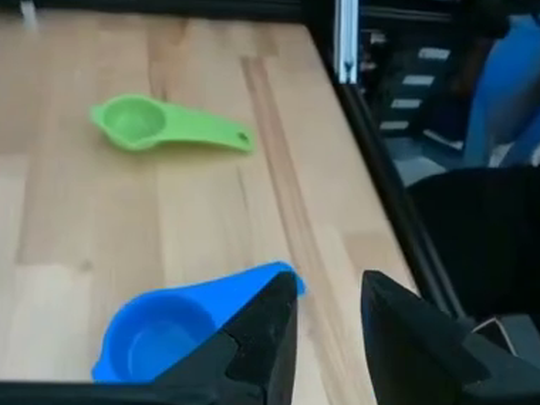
Question: In a mirrored copy of the camera image, which side of the blue cup at [166, 338] would the black frame rail at [397, 226] appear on: left or right?
Answer: left

Question: If y coordinates were measured upward from the bottom edge of the photo, which of the blue cup at [166, 338] or the black frame rail at [397, 226] would have the smaller y?
Answer: the blue cup

Question: If you counted objects on each side of the photo's vertical midline, which side's count, right or left, would leave out the blue cup at [166, 338]?
Answer: right

